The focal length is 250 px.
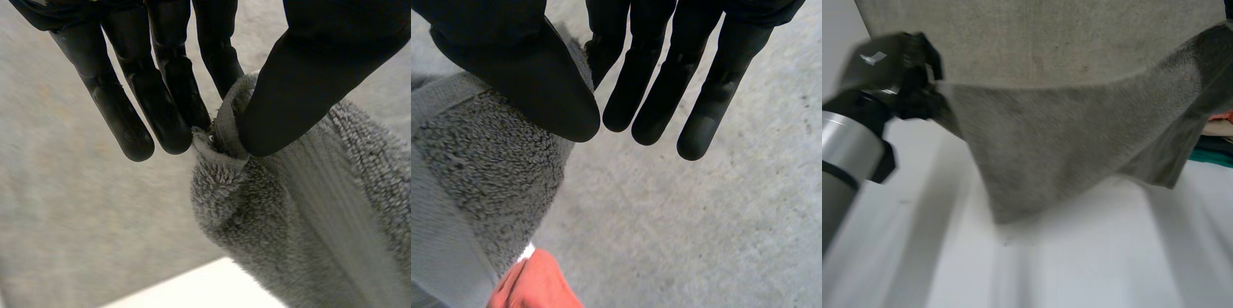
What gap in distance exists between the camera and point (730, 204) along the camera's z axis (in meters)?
0.68

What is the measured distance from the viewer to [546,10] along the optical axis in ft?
2.30

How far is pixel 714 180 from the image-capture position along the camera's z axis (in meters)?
0.68

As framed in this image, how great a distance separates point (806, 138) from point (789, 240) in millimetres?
277

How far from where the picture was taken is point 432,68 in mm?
734

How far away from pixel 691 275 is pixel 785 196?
13.09 inches

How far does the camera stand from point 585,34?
0.70 m

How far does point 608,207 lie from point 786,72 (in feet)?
1.95

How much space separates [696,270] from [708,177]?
260mm

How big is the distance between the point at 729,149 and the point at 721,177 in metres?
0.08

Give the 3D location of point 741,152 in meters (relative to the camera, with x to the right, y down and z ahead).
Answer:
(0.341, 0.001, 0.674)

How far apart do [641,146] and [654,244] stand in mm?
271

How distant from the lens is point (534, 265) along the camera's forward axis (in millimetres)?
405

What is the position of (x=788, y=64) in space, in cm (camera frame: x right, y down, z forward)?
(45.6, -22.9, 65.6)

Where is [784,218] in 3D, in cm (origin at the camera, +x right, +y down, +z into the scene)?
(45.6, 18.0, 66.9)

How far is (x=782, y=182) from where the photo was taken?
2.189ft

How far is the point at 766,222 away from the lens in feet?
2.21

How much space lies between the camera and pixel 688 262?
0.69 metres
